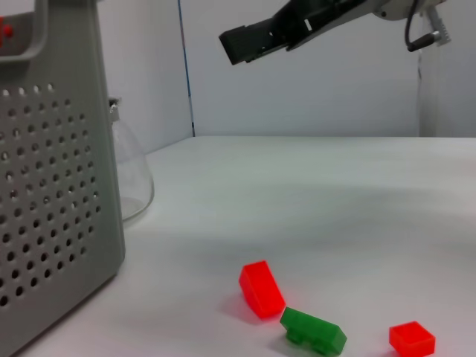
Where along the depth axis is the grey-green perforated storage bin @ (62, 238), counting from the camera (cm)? 27.1 cm
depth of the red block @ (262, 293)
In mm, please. 272 mm
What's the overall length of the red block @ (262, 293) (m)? 0.033 m
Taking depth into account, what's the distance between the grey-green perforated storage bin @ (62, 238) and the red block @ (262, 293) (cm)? 12.4 cm
